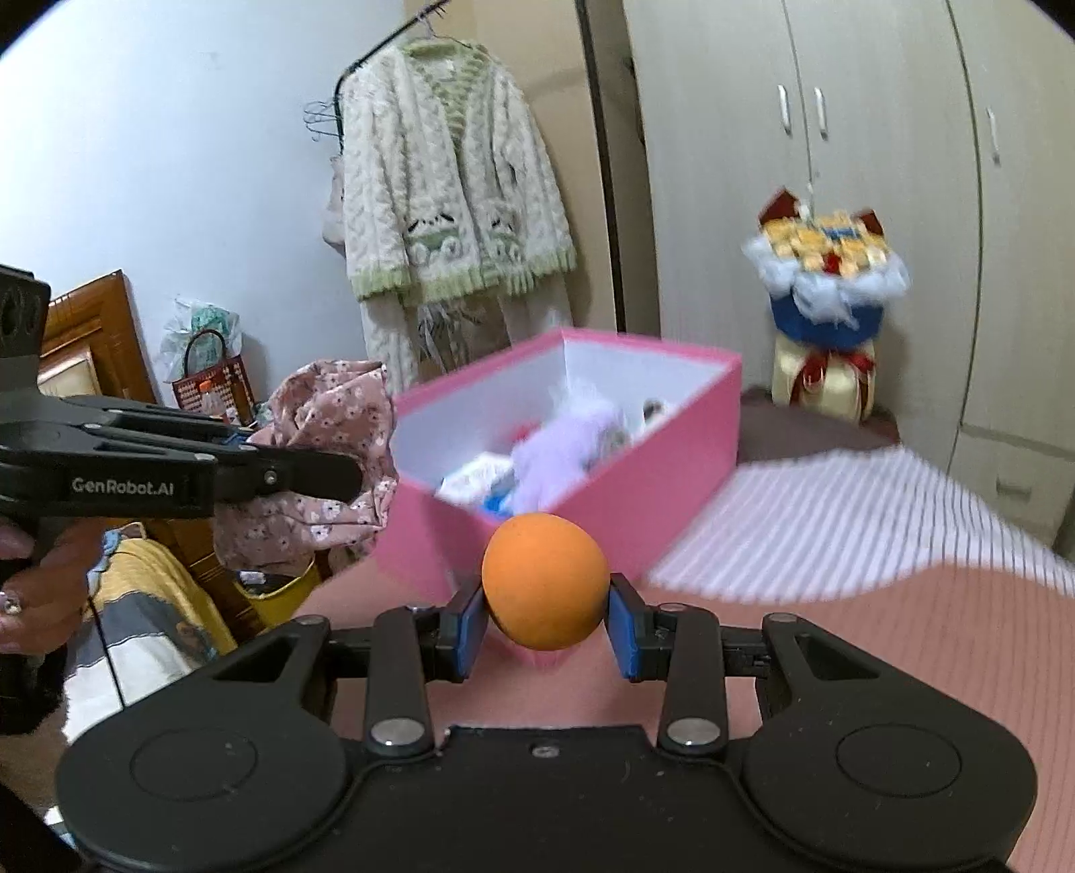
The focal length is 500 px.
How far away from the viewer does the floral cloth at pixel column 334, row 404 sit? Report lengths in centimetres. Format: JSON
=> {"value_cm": 17.9}
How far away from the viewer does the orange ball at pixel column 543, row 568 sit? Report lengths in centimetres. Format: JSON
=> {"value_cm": 12.3}
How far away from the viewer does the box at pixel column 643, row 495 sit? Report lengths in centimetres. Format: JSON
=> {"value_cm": 31.0}
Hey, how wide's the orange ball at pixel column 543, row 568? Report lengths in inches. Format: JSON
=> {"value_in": 1.3}
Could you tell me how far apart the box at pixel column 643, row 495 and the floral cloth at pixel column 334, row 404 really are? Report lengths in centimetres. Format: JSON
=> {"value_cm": 19.8}
